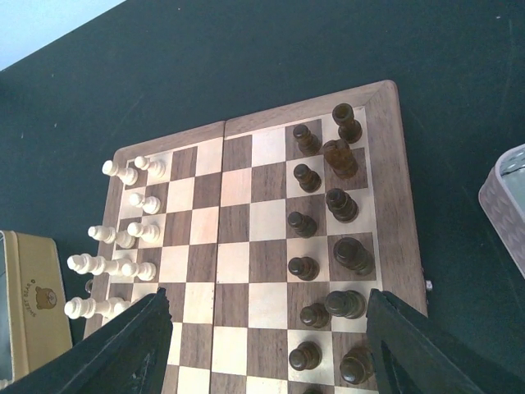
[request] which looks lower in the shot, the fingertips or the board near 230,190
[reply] the fingertips
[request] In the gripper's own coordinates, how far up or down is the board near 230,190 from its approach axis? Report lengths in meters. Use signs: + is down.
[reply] 0.039
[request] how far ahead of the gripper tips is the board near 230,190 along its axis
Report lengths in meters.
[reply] 0.169
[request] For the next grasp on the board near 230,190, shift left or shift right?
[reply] left
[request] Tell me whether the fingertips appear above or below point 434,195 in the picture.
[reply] below
